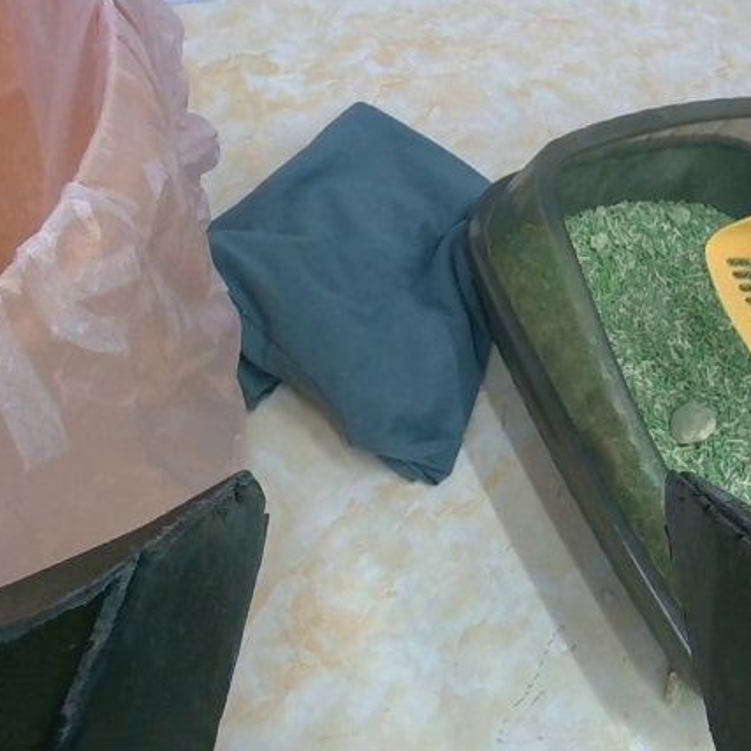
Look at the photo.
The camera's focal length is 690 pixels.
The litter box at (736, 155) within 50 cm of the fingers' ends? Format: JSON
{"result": true}

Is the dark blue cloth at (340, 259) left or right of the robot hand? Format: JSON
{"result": "left"}

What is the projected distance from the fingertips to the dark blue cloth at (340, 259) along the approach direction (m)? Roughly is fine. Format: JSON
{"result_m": 0.24}

